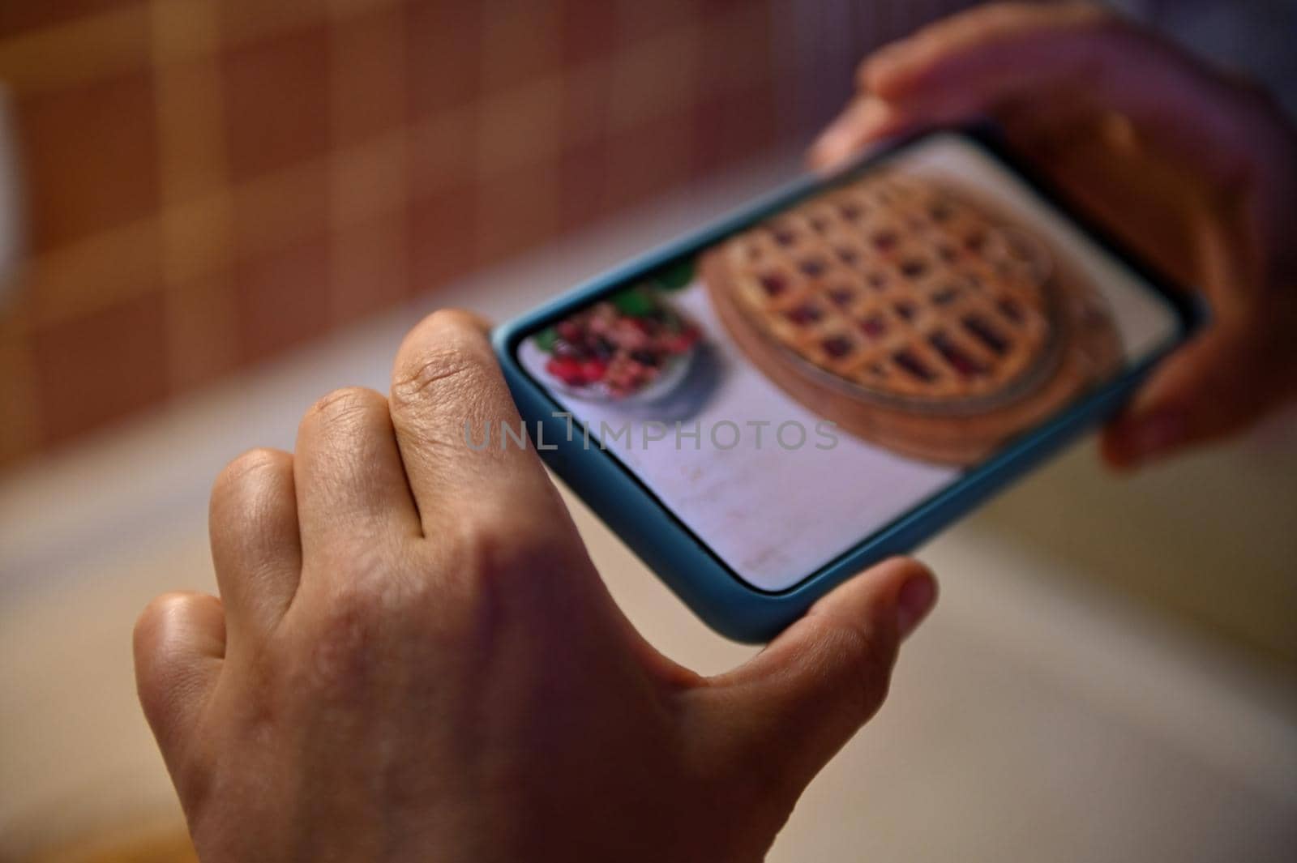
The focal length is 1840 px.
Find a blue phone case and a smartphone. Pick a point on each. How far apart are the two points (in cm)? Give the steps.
Blue phone case: at (896, 538), depth ~ 41.1 cm
Smartphone: at (833, 368), depth ~ 43.6 cm
Offset in the image plane ~ 4.0 cm
Depth offset = 43.6 - 41.1 = 2.5 cm
Total distance = sqrt(offset in the image plane**2 + depth offset**2) = sqrt(4.0**2 + 2.5**2) = 4.7 cm
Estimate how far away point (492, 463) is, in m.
0.359
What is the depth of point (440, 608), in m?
0.347
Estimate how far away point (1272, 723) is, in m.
0.597
